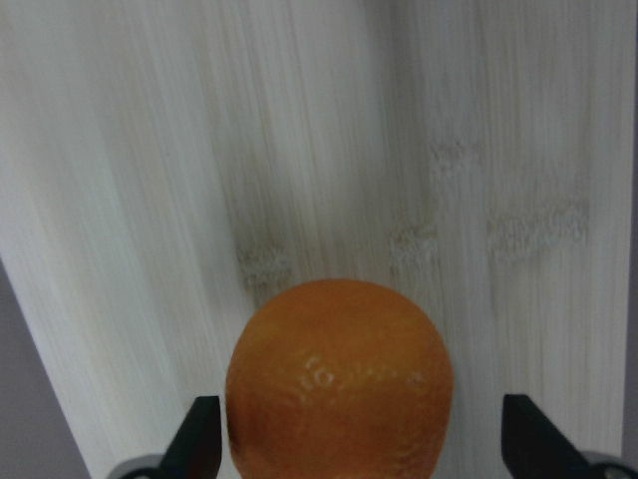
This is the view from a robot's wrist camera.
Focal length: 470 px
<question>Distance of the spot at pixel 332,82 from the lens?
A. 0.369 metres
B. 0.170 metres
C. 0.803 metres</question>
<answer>B</answer>
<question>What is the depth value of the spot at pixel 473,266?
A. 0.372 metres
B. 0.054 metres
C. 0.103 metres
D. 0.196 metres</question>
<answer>D</answer>
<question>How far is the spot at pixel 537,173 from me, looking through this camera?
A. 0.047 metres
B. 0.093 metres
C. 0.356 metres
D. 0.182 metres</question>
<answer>D</answer>
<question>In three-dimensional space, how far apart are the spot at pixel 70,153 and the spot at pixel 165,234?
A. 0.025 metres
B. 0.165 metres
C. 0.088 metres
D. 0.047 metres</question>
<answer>D</answer>
